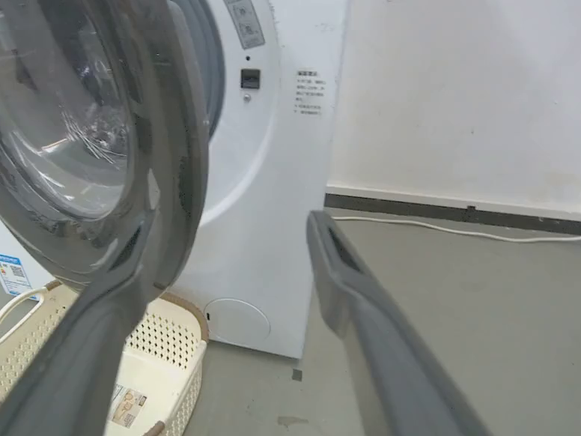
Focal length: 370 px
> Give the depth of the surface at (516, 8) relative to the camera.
Around 803mm
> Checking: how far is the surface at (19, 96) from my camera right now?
Around 438mm
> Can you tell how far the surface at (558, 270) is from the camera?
Around 937mm
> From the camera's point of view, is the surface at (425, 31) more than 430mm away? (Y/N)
Y
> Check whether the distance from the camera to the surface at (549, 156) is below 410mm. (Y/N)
N
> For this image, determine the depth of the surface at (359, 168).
Around 1027mm
